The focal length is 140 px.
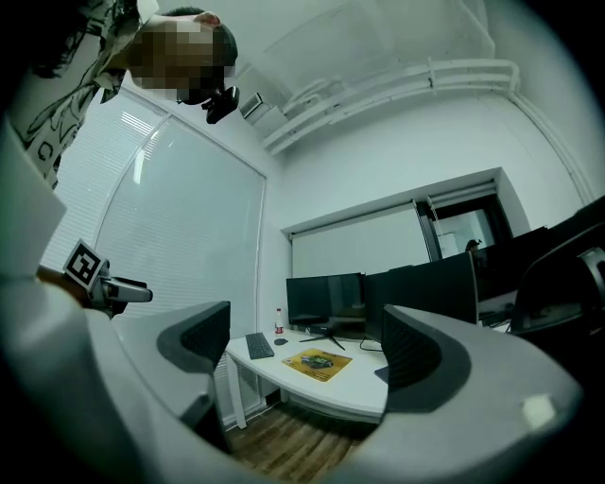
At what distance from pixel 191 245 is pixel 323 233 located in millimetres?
1107

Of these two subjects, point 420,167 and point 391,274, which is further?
point 420,167

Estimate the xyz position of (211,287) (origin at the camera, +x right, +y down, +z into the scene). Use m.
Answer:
(-0.637, 0.343, 0.866)

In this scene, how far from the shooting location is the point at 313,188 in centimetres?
141.6

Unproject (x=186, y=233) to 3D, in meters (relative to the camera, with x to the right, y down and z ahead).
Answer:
(-0.771, -0.031, 0.796)

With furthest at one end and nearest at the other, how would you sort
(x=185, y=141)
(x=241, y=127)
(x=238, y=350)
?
(x=241, y=127) > (x=185, y=141) > (x=238, y=350)

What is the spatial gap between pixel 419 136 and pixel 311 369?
5.953 ft

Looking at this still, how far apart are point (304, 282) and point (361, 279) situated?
397 mm

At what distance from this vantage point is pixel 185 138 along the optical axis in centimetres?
81.0

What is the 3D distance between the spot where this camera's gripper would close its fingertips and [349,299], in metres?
0.800

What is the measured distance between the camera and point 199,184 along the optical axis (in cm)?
91.1

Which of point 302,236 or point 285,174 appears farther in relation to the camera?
point 285,174

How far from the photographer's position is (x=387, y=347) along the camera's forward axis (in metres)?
0.065

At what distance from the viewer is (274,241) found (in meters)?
1.429

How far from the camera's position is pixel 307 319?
0.925 m

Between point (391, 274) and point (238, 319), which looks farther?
point (238, 319)

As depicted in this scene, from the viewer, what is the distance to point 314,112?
3.756 feet

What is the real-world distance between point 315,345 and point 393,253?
853 mm

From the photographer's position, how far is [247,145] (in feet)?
4.403

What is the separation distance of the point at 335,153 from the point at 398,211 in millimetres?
886

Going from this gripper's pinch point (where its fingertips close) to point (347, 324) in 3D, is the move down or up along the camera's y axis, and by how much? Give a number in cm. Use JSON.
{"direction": "down", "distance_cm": 46.7}

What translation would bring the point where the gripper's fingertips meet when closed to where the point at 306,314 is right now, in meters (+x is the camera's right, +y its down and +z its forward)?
(0.034, 0.480, 0.830)

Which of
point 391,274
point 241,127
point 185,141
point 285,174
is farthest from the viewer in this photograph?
point 285,174

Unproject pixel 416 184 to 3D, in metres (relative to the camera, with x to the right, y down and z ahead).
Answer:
(0.828, -0.393, 0.845)

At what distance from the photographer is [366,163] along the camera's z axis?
3.724 ft

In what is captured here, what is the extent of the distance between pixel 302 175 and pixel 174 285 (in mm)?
1562

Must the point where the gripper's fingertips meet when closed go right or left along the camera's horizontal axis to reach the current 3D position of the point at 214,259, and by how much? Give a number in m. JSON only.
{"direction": "left", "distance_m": 0.633}
